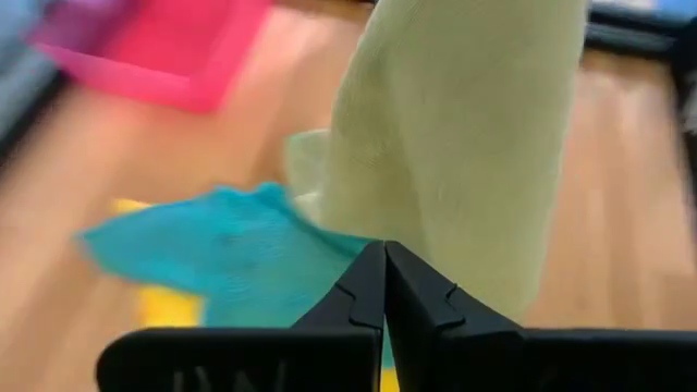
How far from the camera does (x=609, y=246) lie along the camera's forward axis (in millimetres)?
355

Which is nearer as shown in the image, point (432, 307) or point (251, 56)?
point (432, 307)

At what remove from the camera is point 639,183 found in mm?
390

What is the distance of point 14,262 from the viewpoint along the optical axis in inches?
12.72

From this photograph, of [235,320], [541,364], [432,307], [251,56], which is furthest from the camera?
[251,56]

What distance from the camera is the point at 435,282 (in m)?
0.08

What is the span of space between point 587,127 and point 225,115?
1.403ft

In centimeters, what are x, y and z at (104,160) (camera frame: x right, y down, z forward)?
(-26.5, -4.2, 37.3)

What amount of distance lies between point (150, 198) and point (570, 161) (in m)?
0.46

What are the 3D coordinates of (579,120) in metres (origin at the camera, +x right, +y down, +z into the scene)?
(0.276, -0.096, 0.423)

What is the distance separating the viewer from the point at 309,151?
37.7cm

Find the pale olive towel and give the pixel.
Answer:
(457, 154)

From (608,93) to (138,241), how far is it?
0.56 m

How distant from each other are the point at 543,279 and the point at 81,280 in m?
0.43

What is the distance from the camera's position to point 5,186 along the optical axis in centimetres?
35.4

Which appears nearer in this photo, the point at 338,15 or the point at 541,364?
the point at 541,364

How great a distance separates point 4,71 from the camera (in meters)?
0.40

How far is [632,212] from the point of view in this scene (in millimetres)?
373
